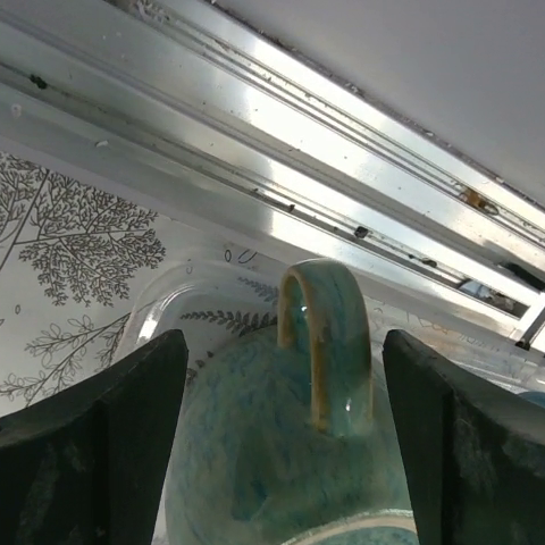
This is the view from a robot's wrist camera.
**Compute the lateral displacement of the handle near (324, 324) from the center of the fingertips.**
Right: 1.2 cm.

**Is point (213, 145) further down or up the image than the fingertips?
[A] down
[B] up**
B

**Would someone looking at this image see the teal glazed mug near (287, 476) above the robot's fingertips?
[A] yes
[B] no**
B

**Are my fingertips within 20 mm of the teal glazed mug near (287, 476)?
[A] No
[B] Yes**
A

